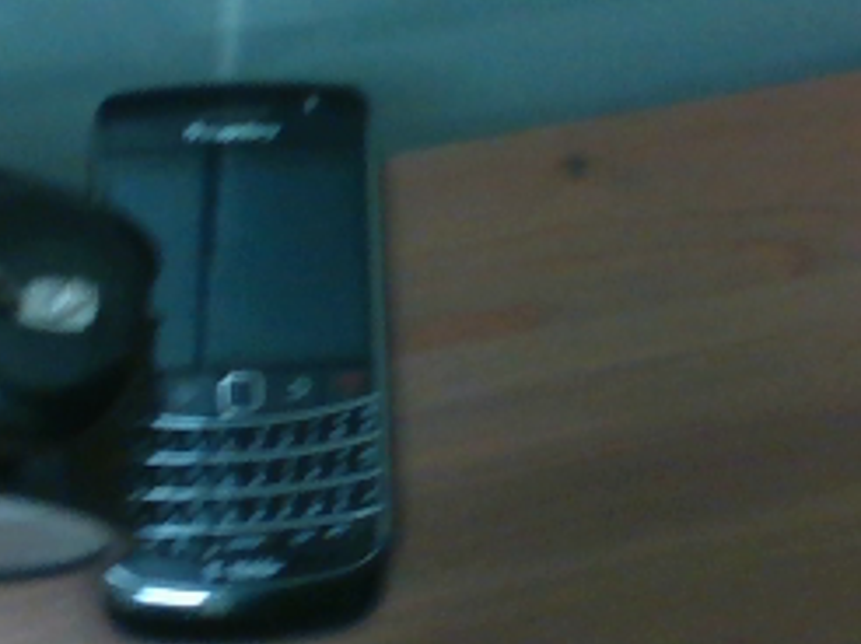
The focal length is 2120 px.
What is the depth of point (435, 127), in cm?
55.5
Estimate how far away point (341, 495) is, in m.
0.431
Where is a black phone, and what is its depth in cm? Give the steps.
Position in the image: (243, 348)
Opposite edges: (235, 85), (253, 616)
Span in the image = √((253 − 235)² + (616 − 85)²) = 531 px
Real span ≈ 11.0 cm
Depth = focal length × real span / span in the image = 2120 × 11.0 / 531 = 43.9 cm
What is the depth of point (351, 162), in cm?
44.6
